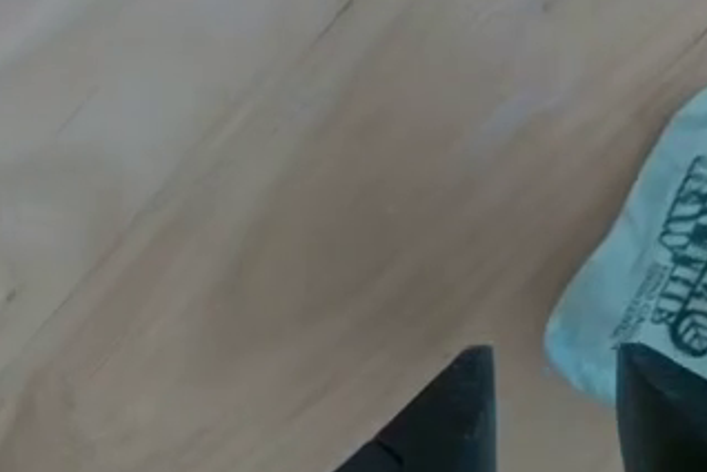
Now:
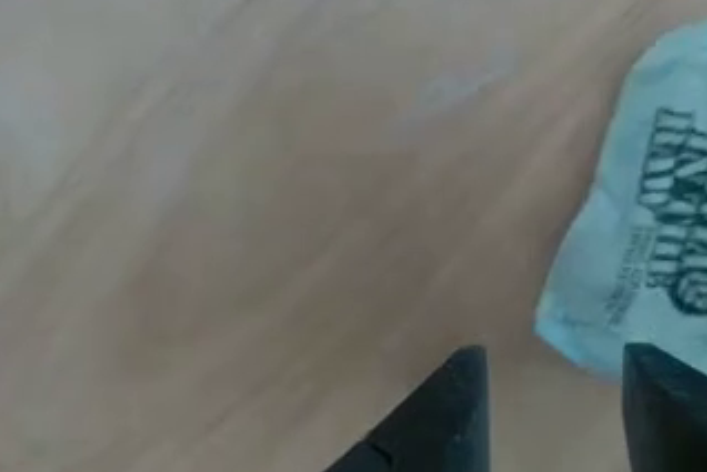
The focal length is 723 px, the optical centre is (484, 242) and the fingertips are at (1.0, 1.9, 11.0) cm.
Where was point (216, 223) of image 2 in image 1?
[294, 236]
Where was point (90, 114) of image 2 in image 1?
[187, 130]
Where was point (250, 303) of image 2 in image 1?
[322, 310]
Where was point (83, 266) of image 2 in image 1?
[177, 269]
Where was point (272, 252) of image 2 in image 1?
[342, 264]
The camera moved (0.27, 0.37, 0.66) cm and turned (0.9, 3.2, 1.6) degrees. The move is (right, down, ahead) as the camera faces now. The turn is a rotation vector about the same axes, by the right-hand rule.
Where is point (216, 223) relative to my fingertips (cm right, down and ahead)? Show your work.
Same point in image 1: (294, 236)
Lens distortion: small
With the camera's turn undone = (294, 236) rotated by (-0.9, -3.2, -1.6) degrees = (250, 253)
Shift in x = 250 - 216 = 34 px
Pixels from centre = 250 - 484 = -234 px
Depth = (focal length * move right - pixels from centre * move ahead) / shift = (723 * 0.27 - (-234) * 0.66) / 34 = (195.21 - (-154.44)) / 34 = 349.65 / 34 = 10.3 cm
Right of the camera = (x - centre x) * depth / focal length = (216 - 484) * 10.3 / 723 = -3.8 cm
Down from the camera = (y - centre y) * depth / focal length = (223 - 242) * 10.3 / 723 = -0.3 cm
Offset = (right, down, depth) - fingertips = (-3.8, -0.3, 10.3) - (1.0, 1.9, 11.0) = (-4.8, -2.2, -0.7) cm
Between the fingers? no
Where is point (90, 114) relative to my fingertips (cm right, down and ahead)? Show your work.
Same point in image 1: (187, 130)
Lens distortion: small
With the camera's turn undone = (187, 130) rotated by (-0.9, -3.2, -1.6) degrees = (136, 148)
Shift in x = 136 - 90 = 46 px
Pixels from centre = 136 - 484 = -348 px
Depth = (focal length * move right - pixels from centre * move ahead) / shift = (723 * 0.27 - (-348) * 0.66) / 46 = (195.21 - (-229.68)) / 46 = 424.89 / 46 = 9.2 cm
Right of the camera = (x - centre x) * depth / focal length = (90 - 484) * 9.2 / 723 = -5.0 cm
Down from the camera = (y - centre y) * depth / focal length = (114 - 242) * 9.2 / 723 = -1.6 cm
Offset = (right, down, depth) - fingertips = (-5.0, -1.6, 9.2) - (1.0, 1.9, 11.0) = (-6.0, -3.5, -1.8) cm
Between the fingers? no
